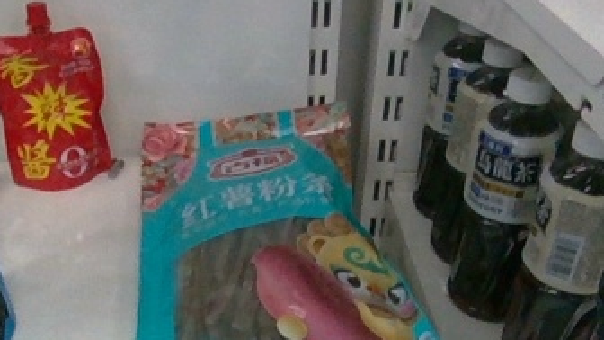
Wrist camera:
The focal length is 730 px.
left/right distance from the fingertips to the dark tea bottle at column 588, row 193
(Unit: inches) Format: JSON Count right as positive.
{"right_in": 8.5}
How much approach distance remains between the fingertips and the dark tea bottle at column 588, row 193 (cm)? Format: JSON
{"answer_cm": 29.4}
